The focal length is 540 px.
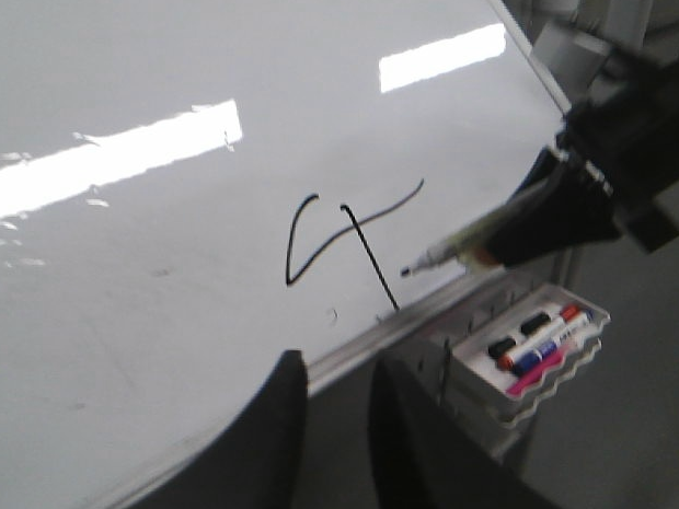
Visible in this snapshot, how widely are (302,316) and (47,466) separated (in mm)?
167

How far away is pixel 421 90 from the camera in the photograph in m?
0.498

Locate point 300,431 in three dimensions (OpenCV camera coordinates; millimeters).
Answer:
(-6, 29, 90)

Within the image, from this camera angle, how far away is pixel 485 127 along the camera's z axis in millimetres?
522

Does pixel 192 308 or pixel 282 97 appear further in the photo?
pixel 282 97

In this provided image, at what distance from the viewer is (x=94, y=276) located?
0.322 metres

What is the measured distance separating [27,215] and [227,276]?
120 millimetres

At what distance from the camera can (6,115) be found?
32.7cm

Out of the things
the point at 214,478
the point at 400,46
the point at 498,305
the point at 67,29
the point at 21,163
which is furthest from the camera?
the point at 498,305

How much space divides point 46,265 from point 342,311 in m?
0.189

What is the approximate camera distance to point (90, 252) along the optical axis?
0.325m

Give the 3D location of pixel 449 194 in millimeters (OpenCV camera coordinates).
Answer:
(97, -53, 472)

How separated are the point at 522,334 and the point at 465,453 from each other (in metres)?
0.578

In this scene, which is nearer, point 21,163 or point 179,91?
point 21,163

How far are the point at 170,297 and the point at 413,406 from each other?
274 mm

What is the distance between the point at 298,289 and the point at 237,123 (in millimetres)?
132

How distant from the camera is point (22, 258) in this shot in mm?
308

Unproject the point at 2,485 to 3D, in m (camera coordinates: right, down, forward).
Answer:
(-0.166, 0.114, 0.273)

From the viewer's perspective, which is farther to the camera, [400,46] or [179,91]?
[400,46]

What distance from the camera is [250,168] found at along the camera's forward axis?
392 millimetres

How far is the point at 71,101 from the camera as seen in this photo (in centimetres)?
34.7

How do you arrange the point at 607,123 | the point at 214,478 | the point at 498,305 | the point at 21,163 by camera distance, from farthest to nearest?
the point at 498,305 → the point at 21,163 → the point at 607,123 → the point at 214,478

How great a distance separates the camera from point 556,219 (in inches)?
12.67
